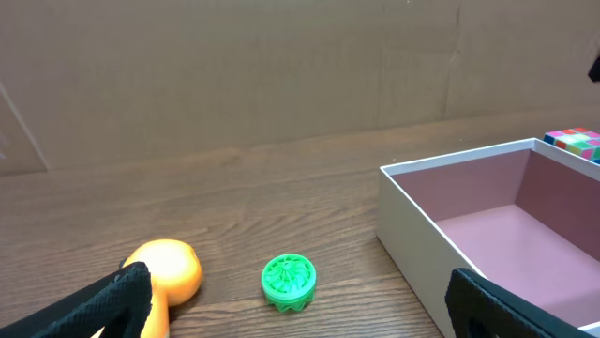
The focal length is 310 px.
Question: Under 200 mm from the camera, the green cap at pixel (x=289, y=283)? Return a boolean.
Answer: False

Question: How far is the point at (x=564, y=231) from me, looking through this camera (mm)? Leave out the unit.
Answer: 323

Question: I want to know how far the point at (x=238, y=94) is from the camera. Answer in mm. Leave out the unit.
Answer: 550

Question: How far from the camera would you say the point at (x=579, y=113) is (mm)? Leave out the unit.
Answer: 614

Question: Does the point at (x=321, y=277) appear deeper in the image than the point at (x=120, y=53)? Return a boolean.
Answer: False

Question: Quick one: depth of the point at (x=527, y=227) (mm)? Leave out the unit.
Answer: 343

Question: What's the camera's distance to the point at (x=97, y=177) (mm)? Leave out the unit.
Answer: 534

